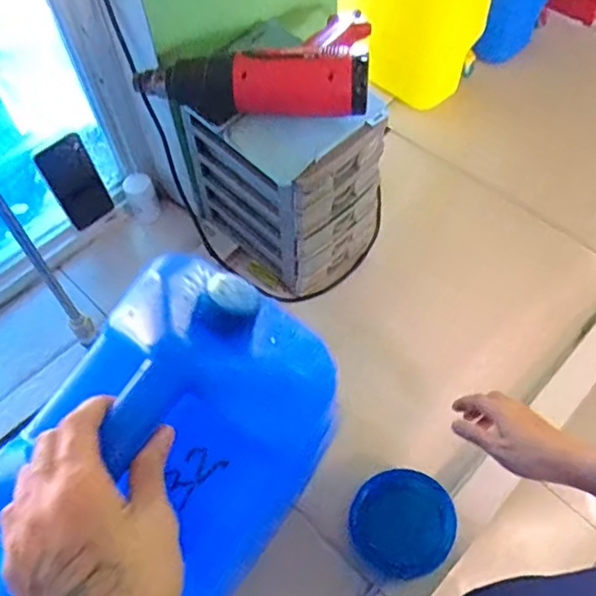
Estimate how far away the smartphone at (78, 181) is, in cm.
89.6
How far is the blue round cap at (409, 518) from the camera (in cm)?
71.7
